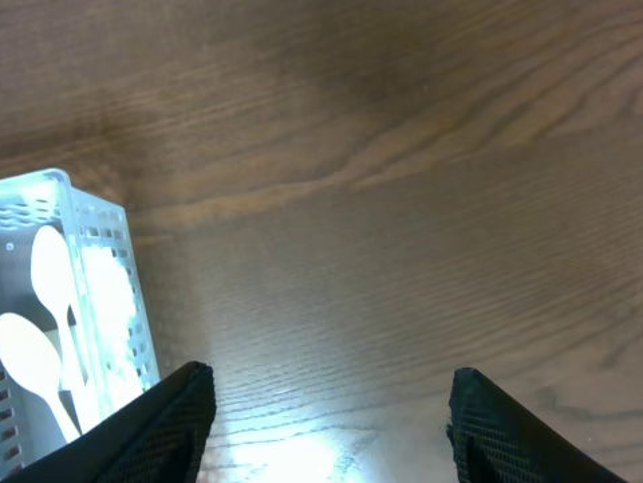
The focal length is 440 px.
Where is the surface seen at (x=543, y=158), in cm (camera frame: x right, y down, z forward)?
(16.9, -6.3, 32.5)

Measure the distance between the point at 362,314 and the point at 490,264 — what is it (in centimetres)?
10.4

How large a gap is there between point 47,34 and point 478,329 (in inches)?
15.68

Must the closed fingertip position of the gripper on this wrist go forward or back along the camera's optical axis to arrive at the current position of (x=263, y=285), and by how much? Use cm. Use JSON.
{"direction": "forward", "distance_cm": 23.2}

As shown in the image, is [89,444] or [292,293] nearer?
[89,444]

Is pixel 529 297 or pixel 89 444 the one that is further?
pixel 529 297

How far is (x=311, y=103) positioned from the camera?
330 millimetres

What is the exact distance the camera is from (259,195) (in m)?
0.329

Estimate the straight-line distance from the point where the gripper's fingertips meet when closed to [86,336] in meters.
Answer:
0.199

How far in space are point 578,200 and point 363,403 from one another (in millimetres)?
222

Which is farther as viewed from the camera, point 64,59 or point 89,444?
point 64,59

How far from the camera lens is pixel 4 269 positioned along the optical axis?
1.074ft

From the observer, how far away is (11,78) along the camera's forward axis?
1.096ft

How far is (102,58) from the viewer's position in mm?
333

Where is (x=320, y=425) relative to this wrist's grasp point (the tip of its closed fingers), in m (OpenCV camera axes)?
(-0.002, 0.103, 0.228)

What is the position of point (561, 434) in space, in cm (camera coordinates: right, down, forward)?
(18.0, 14.4, 32.0)

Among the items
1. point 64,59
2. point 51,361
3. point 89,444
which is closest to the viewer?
point 89,444

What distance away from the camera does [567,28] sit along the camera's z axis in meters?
0.328

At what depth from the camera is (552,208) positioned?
324 mm

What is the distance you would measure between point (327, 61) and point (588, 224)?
23.4 cm

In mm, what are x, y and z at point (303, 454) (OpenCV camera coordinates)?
(-13, 158, 323)

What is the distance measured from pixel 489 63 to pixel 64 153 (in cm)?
33.1

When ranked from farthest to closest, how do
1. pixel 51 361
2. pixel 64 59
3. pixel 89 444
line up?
1. pixel 64 59
2. pixel 51 361
3. pixel 89 444

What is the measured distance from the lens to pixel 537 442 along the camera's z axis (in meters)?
0.062

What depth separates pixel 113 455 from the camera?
61mm

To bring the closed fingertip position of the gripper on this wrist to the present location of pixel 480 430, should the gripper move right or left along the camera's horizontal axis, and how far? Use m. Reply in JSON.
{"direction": "right", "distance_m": 0.027}

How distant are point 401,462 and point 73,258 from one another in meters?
0.263
